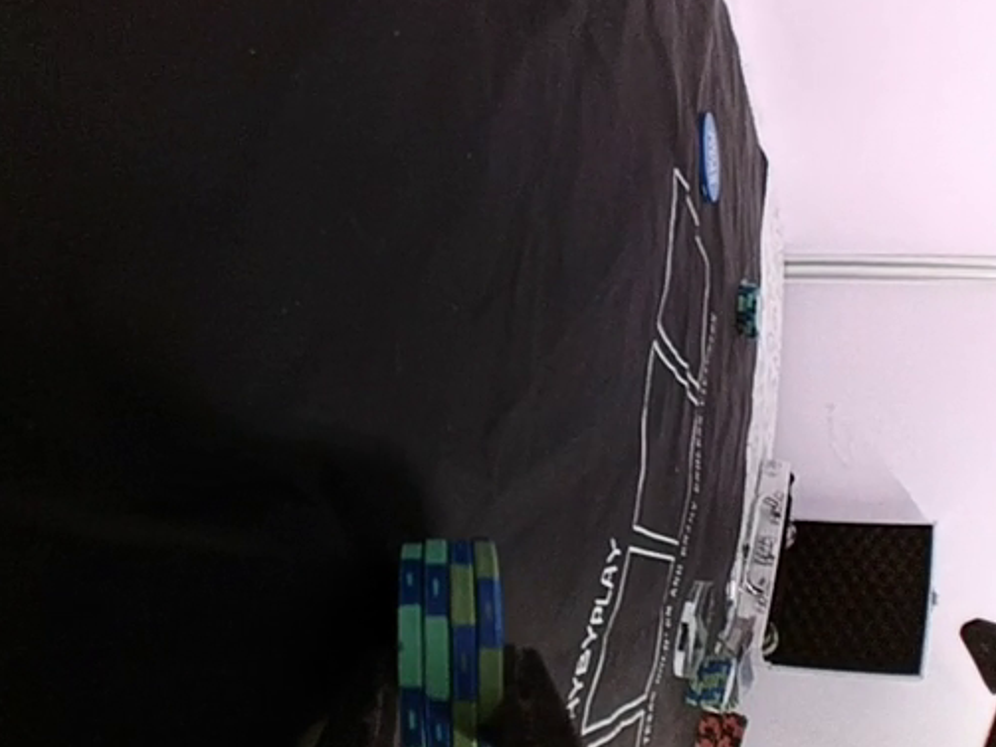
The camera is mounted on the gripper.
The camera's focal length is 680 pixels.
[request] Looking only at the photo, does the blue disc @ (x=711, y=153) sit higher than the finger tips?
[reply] yes
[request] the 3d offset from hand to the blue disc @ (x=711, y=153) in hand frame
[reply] right: 14.0 centimeters, then up: 3.1 centimeters, then forward: 28.1 centimeters
